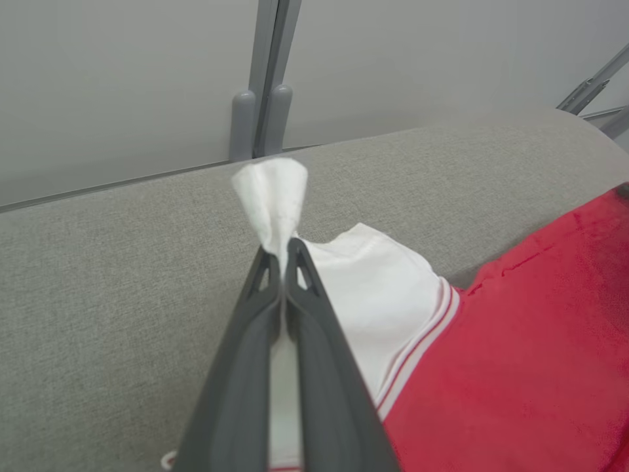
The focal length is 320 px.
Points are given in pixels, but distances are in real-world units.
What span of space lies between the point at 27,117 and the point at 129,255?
1.148ft

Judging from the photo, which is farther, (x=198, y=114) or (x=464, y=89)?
(x=464, y=89)

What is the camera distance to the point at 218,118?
1.697 ft

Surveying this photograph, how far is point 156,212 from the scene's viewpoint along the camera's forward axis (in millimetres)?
230

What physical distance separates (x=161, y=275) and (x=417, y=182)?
0.234m

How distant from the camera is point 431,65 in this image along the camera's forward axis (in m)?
0.628

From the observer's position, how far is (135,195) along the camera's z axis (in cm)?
23.6

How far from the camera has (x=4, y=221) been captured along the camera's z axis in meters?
0.202

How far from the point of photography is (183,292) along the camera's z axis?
20.0 centimetres

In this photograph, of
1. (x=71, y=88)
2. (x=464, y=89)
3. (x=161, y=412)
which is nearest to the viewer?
(x=161, y=412)

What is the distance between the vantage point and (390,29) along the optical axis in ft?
1.696

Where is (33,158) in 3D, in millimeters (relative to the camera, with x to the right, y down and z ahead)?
(-414, -114, 430)

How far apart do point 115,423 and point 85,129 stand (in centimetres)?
43.5

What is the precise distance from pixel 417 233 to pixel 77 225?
25.7 centimetres

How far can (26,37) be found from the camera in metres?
0.306

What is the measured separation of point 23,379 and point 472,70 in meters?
0.842

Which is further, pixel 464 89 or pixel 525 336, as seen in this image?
pixel 464 89

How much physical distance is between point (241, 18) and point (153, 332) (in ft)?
1.307

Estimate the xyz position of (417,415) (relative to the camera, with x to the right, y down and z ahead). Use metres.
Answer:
(0.059, 0.104, 0.190)

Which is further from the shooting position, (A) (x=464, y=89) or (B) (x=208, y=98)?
(A) (x=464, y=89)

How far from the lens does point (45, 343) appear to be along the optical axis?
0.547 ft

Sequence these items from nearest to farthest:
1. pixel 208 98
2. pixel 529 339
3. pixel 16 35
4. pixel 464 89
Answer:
pixel 529 339 → pixel 16 35 → pixel 208 98 → pixel 464 89

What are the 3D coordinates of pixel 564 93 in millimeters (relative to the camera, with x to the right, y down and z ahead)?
(709, -404, 919)
